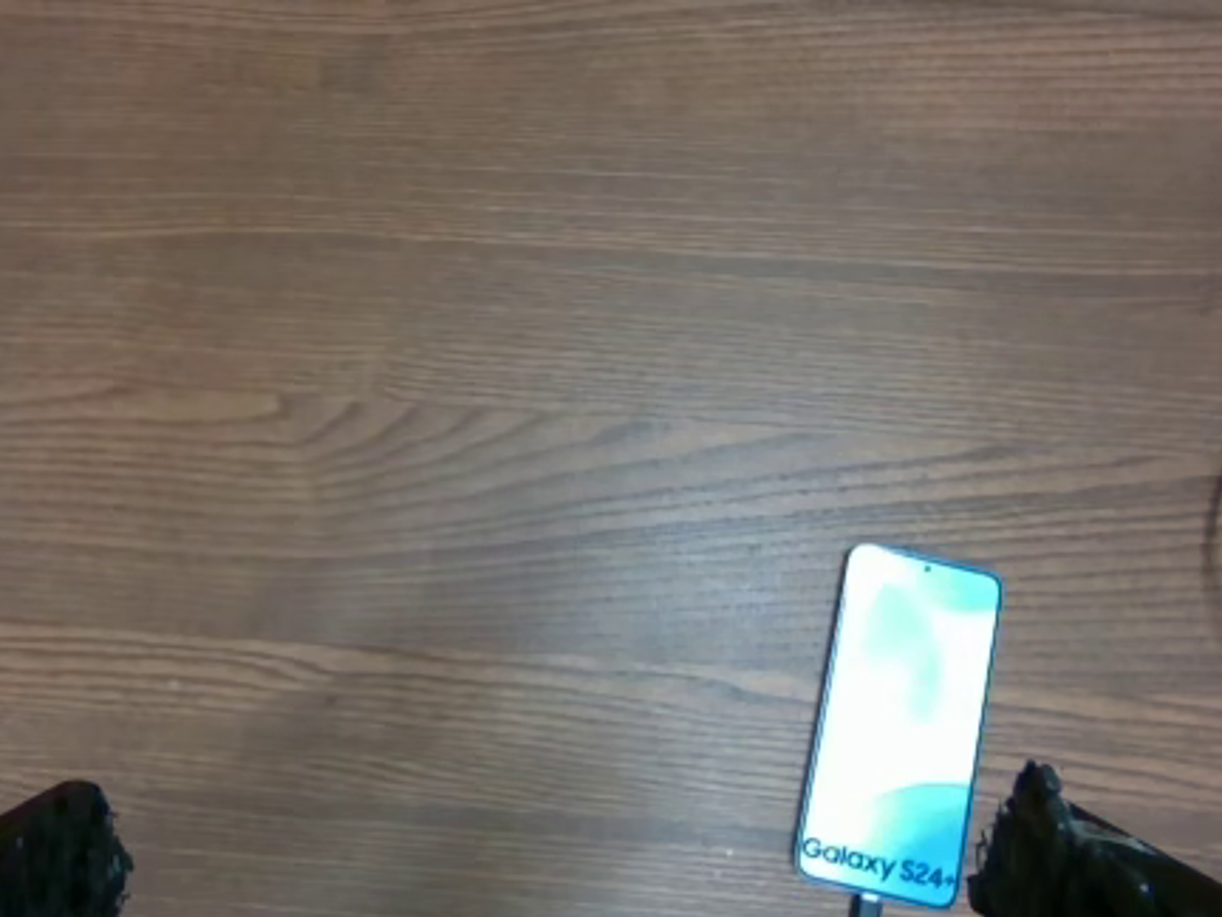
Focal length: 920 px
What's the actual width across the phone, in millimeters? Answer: 75
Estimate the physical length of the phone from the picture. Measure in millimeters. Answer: 157
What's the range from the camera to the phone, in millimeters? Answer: 429
